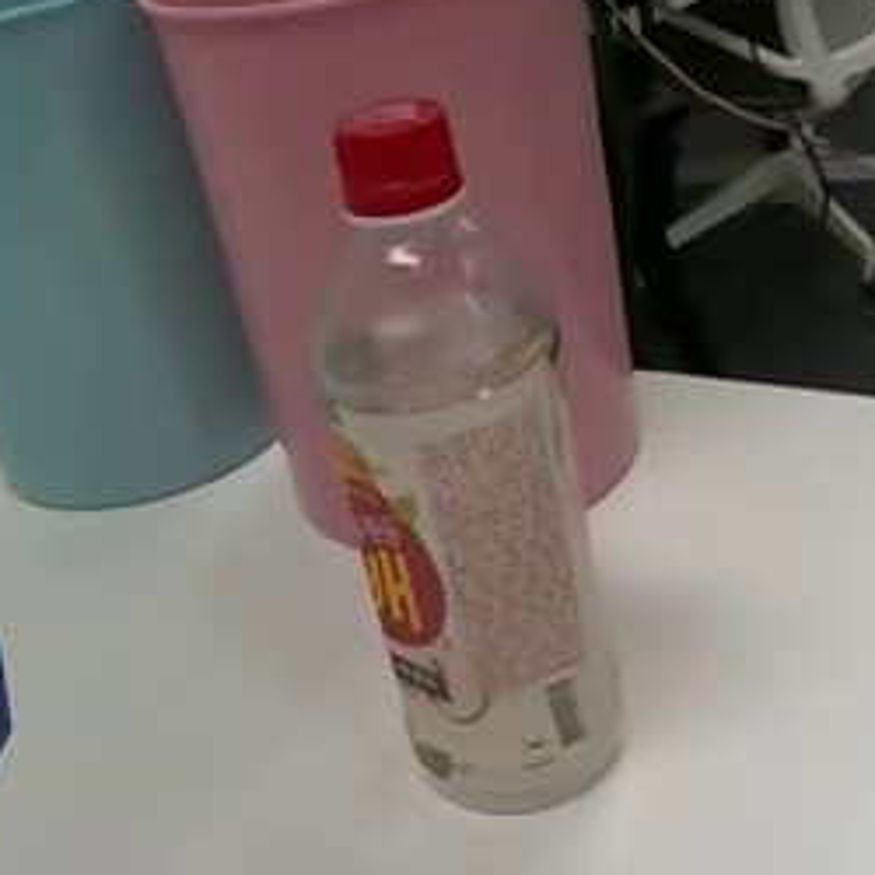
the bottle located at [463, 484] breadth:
6 cm.
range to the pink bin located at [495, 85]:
46 cm.
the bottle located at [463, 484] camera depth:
36 cm.
